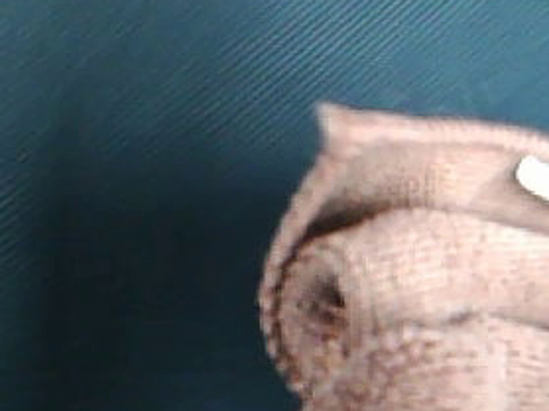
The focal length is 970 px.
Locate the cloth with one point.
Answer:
(414, 410)

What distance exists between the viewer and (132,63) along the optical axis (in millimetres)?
220

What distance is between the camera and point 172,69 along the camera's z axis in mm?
222

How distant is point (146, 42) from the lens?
0.726 feet

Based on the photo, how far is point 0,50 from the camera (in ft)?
0.709

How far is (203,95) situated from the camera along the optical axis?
0.730 feet

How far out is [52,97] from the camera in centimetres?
21.6

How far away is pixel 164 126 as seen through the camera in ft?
0.720
